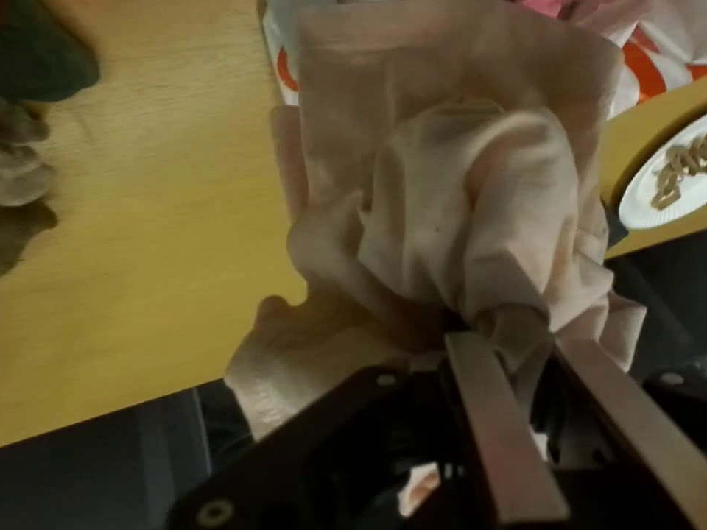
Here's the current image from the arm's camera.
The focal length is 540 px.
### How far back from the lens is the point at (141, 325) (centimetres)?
63.7 cm

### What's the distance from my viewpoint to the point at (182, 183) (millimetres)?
488 mm

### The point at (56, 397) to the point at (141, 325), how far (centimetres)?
17.0 cm

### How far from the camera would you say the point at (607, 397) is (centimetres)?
10.4 cm

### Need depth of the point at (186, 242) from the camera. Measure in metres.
0.550 m

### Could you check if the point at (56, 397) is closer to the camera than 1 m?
yep

